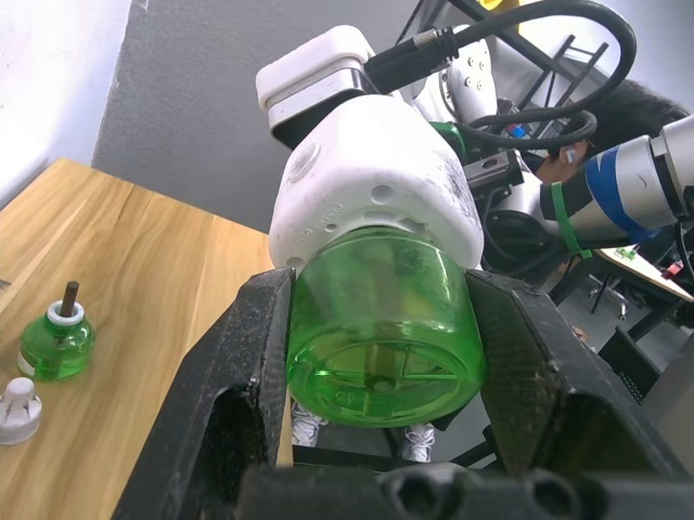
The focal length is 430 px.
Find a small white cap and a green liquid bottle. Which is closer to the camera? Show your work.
Small white cap: at (17, 410), depth ≈ 19.1 cm
Green liquid bottle: at (383, 324), depth ≈ 8.1 cm
Depths: 8.1 < 19.1
Closer: green liquid bottle
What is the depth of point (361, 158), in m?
0.098
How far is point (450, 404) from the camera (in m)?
0.093
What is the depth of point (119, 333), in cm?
27.3
